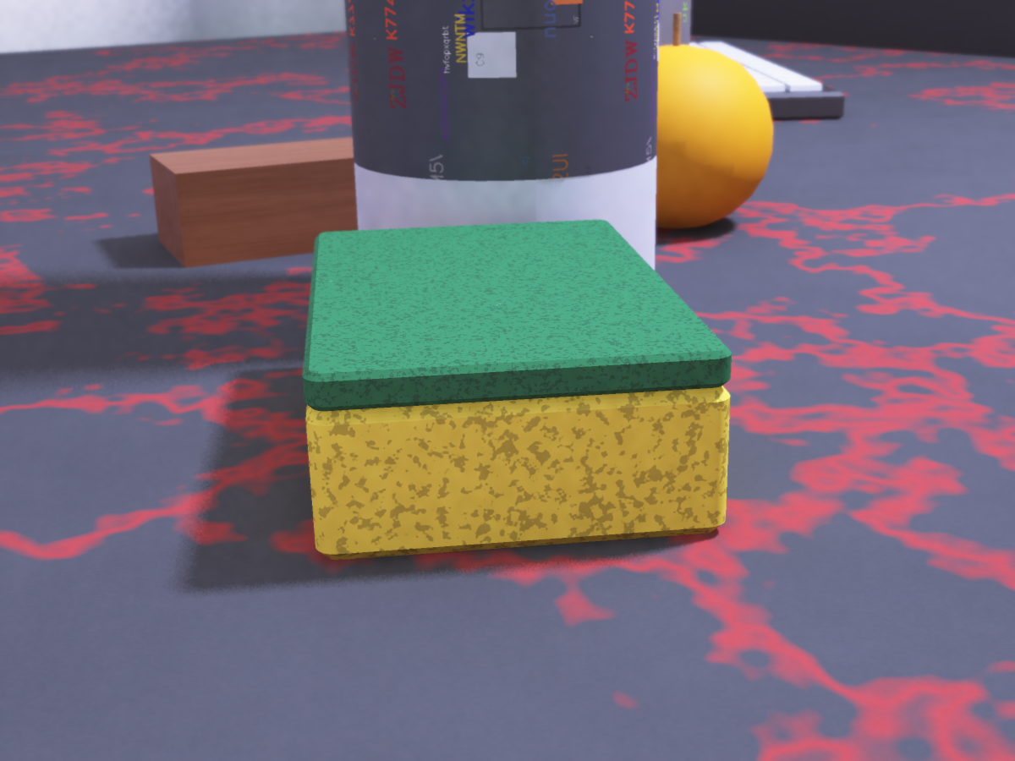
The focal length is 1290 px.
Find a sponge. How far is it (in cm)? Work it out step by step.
Location: (506, 392)
Edge pixels: (304, 397), (730, 367)
Apparent size = √((730 − 304)² + (397 − 367)²) = 427 px
Physical size ≈ 6.5 cm
Depth = focal length × physical size / apparent size = 1290 × 6.5 / 427 = 19.6 cm
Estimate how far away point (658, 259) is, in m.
0.386
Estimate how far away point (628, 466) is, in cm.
20.2
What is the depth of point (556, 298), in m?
0.228
